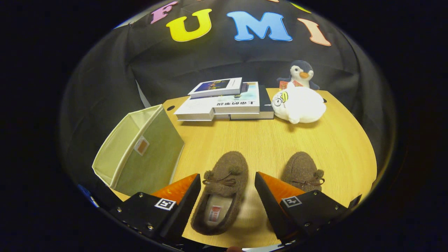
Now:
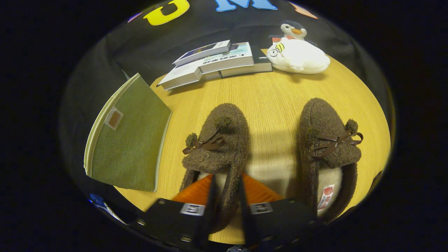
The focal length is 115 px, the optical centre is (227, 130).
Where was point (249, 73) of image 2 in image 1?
[253, 119]
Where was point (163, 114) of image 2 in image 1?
[178, 145]
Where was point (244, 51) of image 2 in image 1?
[253, 97]
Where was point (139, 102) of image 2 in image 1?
[161, 134]
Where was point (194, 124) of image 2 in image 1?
[205, 159]
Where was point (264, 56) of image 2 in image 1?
[269, 103]
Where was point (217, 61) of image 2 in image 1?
[229, 105]
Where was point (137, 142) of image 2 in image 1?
[156, 167]
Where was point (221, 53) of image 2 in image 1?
[233, 94]
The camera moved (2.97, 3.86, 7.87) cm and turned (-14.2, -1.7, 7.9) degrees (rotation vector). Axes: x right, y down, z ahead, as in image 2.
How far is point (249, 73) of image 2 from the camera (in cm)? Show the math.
Same point in image 1: (253, 119)
Lens distortion: too large to triangulate
Depth ≈ 30.6 cm
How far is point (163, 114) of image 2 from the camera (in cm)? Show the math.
Same point in image 1: (178, 145)
Lens distortion: too large to triangulate
Depth ≈ 28.0 cm
